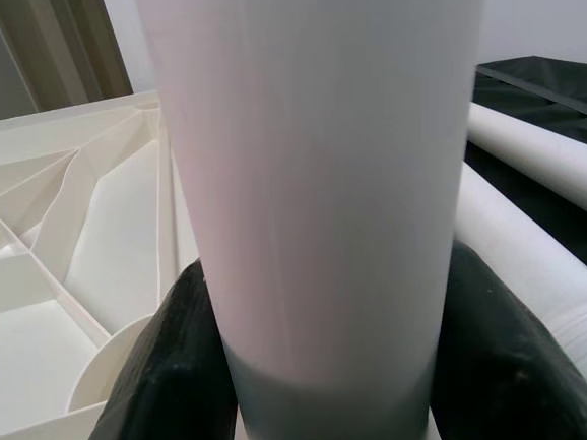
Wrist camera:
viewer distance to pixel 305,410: 6.0 cm.
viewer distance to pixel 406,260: 5.3 cm.
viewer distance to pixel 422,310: 5.7 cm.
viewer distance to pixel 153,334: 6.2 cm.
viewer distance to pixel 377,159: 5.1 cm.
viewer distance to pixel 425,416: 6.8 cm.
